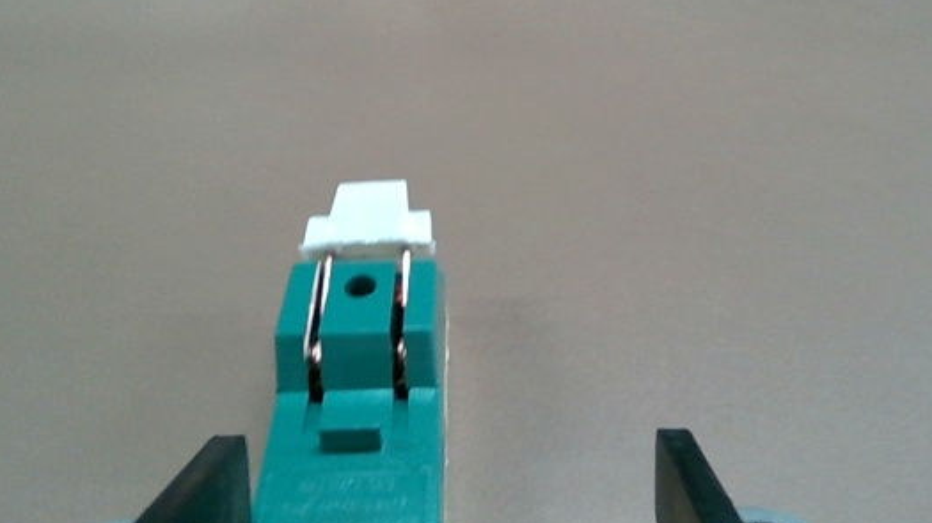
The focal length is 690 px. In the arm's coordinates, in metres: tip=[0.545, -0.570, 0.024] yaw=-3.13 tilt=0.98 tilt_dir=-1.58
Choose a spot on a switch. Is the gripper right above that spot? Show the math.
Switch: pixel (352, 465)
Where the gripper would land: (458, 506)
Gap right in the image ≈ -0.024 m
Gap up in the image ≈ -0.007 m (measured in the arm's xy plane; from this camera angle, the point appears above the landing spot)
Image right, in the arm's axes = (cos(yaw), sin(yaw)) = (cos(-3.13), sin(-3.13)) = (-1.000, -0.012)
Image up, in the arm's axes = (-sin(yaw), cos(yaw)) = (0.012, -1.000)
Move = gap right * image right + gap up * image up = -0.024 * (-1.000, -0.012) + (-0.007) * (0.012, -1.000) = (0.024, 0.007) m
Goal = tip + move = (0.545, -0.570) + (0.024, 0.007) = (0.569, -0.563) m
Distance to move = sqrt(0.024^2 + 0.007^2) = 0.025 m
Lined up (within 0.02 m)? 0.025 >= 0.02, so no
